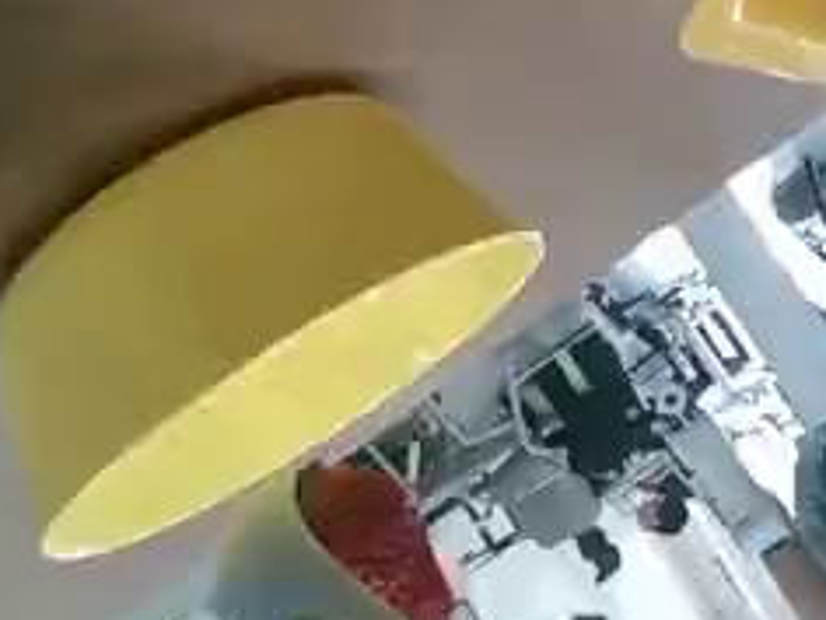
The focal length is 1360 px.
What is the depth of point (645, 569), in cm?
712.8
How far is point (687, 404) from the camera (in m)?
2.37
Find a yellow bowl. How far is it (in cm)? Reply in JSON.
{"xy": [239, 306], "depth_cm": 22.9}
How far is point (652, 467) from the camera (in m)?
6.29
